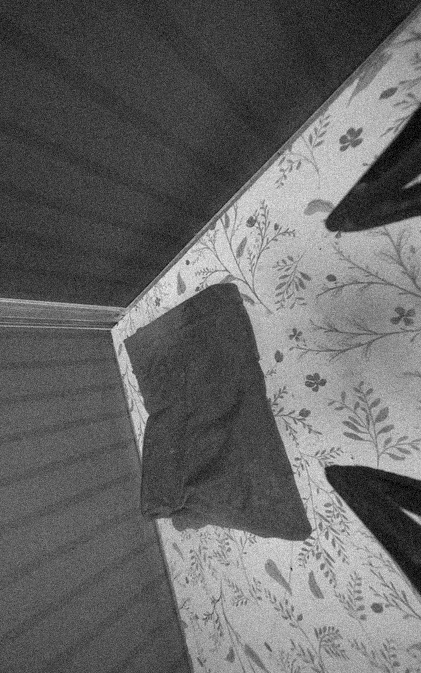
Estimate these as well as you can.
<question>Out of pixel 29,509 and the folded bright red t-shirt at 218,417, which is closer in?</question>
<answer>folded bright red t-shirt at 218,417</answer>
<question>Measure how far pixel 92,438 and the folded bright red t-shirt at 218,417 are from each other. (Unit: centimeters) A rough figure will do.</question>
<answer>27</answer>
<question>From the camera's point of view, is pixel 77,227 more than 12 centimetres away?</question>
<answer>Yes</answer>
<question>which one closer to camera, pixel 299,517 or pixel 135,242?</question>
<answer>pixel 299,517</answer>
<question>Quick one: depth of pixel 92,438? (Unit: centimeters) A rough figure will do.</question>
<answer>42</answer>
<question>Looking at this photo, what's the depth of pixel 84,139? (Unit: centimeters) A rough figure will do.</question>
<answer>21</answer>
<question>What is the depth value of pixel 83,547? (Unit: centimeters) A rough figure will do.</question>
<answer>35</answer>
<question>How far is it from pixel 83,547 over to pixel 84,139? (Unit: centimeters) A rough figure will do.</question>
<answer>51</answer>
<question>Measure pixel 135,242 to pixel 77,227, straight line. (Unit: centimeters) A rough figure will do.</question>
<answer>7</answer>
